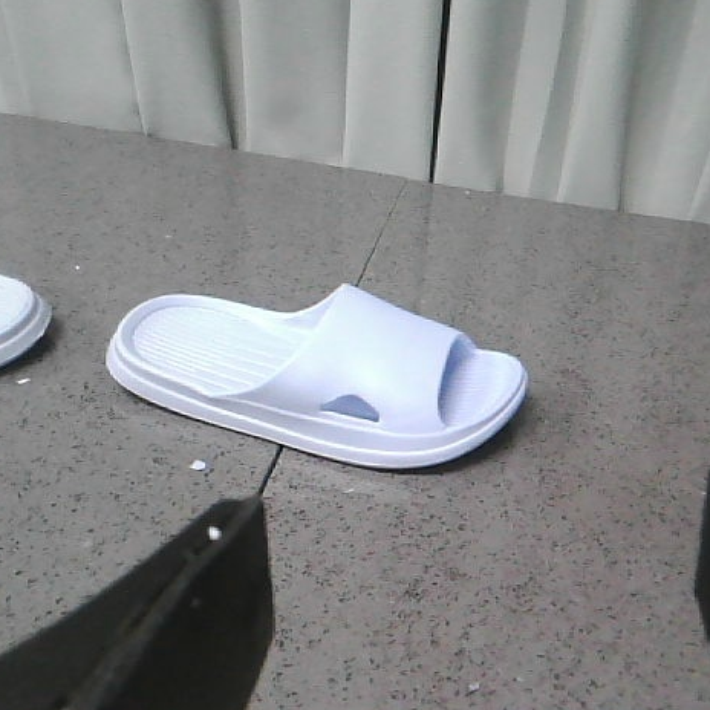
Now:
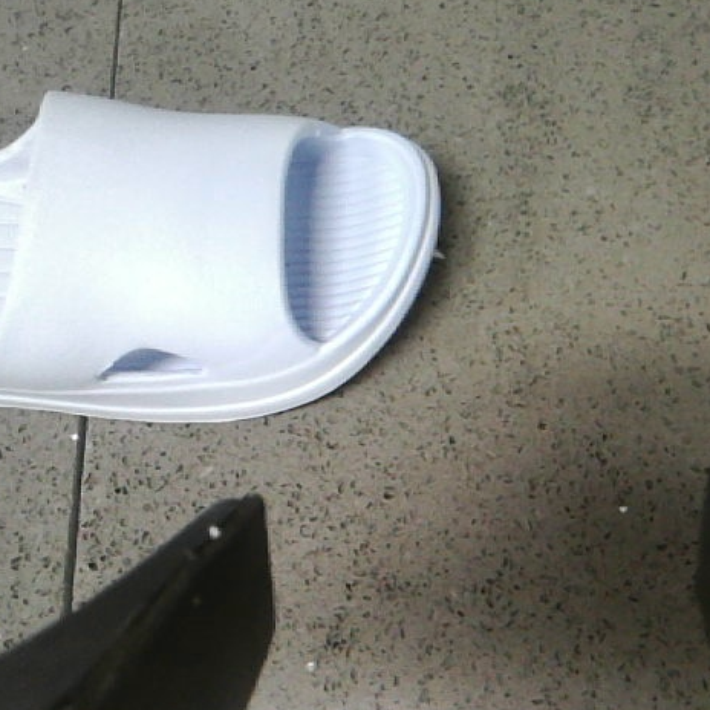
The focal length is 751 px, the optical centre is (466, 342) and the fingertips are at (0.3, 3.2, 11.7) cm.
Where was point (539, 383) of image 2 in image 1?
[565, 498]
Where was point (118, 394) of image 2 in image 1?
[322, 423]
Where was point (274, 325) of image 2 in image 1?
[428, 403]
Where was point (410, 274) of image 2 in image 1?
[504, 410]
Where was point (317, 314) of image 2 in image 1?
[447, 414]
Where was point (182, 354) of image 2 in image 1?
[373, 404]
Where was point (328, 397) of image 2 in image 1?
[435, 469]
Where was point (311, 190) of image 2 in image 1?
[455, 366]
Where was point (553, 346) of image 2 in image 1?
[576, 483]
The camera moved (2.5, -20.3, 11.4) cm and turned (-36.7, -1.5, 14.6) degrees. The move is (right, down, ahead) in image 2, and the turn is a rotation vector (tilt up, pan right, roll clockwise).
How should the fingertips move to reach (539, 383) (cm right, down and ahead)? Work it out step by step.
In image 1: (565, 498)
Lens distortion: small
Without the rotation = (565, 498) rotated by (36.7, 1.5, -14.6) degrees = (568, -40)
Parallax in y = -40 − 383 = -423 px
Pixels from centre = -40 − 342 = -382 px
Depth = (focal length × move down − pixels from centre × move ahead) ÷ parallax = (751 × (-20.3) − (-382) × 11.4) ÷ (-423) = (-15245.3 − (-4354.8)) ÷ (-423) = -10890.5 ÷ (-423) = 25.7 cm
Right of the camera = (x − centre x) × depth ÷ focal length = (539 − 466) × 25.7 ÷ 751 = 2.5 cm
Down from the camera = (y − centre y) × depth ÷ focal length = (383 − 342) × 25.7 ÷ 751 = 1.4 cm
Offset = (right, down, depth) − fingertips = (2.5, 1.4, 25.7) − (0.3, 3.2, 11.7) = (2.2, -1.8, 14.0) cm
Between the fingers? no
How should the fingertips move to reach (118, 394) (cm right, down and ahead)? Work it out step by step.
In image 1: (322, 423)
Lens distortion: small
Without the rotation = (322, 423) rotated by (36.7, 1.5, -14.6) degrees = (285, -54)
Parallax in y = -54 − 394 = -448 px
Pixels from centre = -54 − 342 = -396 px
Depth = (focal length × move down − pixels from centre × move ahead) ÷ parallax = (751 × (-20.3) − (-396) × 11.4) ÷ (-448) = (-15245.3 − (-4514.4)) ÷ (-448) = -10730.9 ÷ (-448) = 24.0 cm
Right of the camera = (x − centre x) × depth ÷ focal length = (118 − 466) × 24.0 ÷ 751 = -11.1 cm
Down from the camera = (y − centre y) × depth ÷ focal length = (394 − 342) × 24.0 ÷ 751 = 1.7 cm
Offset = (right, down, depth) − fingertips = (-11.1, 1.7, 24.0) − (0.3, 3.2, 11.7) = (-11.4, -1.5, 12.3) cm
Between the fingers? no
